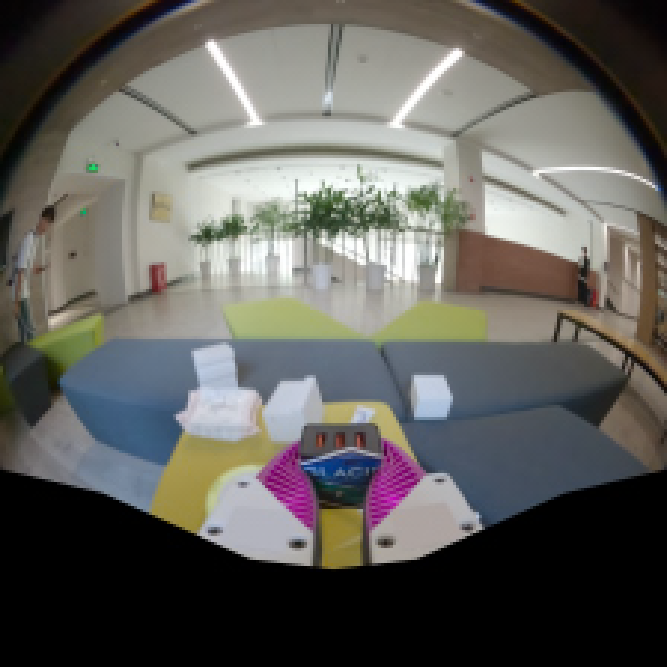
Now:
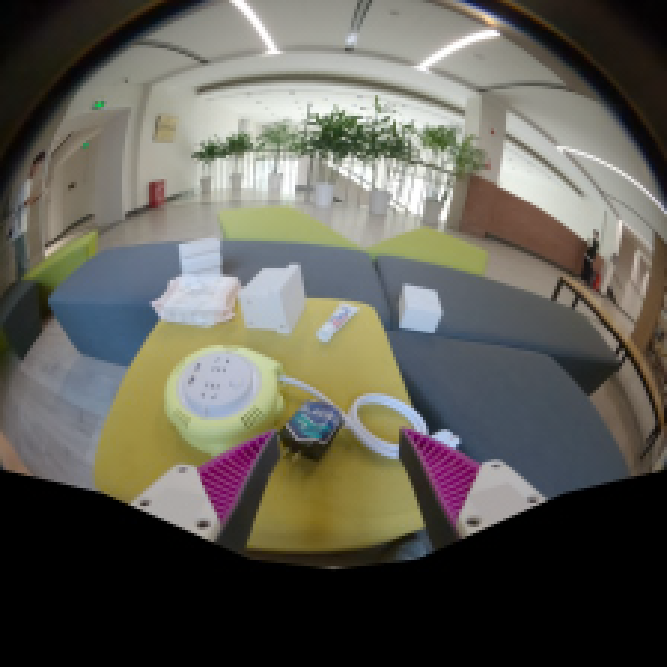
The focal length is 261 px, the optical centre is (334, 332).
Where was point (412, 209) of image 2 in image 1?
[407, 277]
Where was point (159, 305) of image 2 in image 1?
[183, 419]
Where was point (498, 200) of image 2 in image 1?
[488, 250]
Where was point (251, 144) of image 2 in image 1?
[245, 227]
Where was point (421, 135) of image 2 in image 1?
[405, 199]
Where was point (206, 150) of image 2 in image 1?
[203, 233]
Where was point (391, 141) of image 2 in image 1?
[378, 211]
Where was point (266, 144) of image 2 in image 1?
[260, 226]
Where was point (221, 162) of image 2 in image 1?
[218, 245]
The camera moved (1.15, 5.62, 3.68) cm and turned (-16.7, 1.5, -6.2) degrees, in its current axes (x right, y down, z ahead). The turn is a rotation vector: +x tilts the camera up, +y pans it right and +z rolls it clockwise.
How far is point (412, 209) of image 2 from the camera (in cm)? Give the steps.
In image 1: (407, 277)
Lens distortion: too large to triangulate
Depth by eye ≈ 443.8 cm
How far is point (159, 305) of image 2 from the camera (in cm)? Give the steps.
In image 1: (183, 419)
Lens distortion: too large to triangulate
Depth by eye ≈ 37.6 cm
